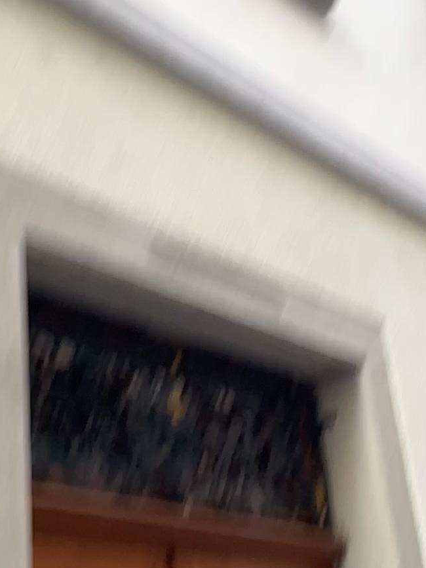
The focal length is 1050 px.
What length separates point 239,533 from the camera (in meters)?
3.29

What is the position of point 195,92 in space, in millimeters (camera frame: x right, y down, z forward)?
(-61, -658, 3596)

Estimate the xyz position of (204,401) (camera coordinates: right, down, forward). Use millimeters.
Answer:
(-26, 384, 3452)

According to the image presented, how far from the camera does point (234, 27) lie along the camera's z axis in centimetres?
399

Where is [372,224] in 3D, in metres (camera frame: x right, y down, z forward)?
(0.66, -0.25, 4.37)

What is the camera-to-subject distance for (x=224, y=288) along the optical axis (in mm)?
3358

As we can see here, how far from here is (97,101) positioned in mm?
3153

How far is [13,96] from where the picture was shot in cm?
285

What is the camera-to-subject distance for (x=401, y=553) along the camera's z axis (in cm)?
362

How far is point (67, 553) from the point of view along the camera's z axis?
281cm

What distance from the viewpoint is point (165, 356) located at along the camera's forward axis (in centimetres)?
335

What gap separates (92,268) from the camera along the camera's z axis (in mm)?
2925
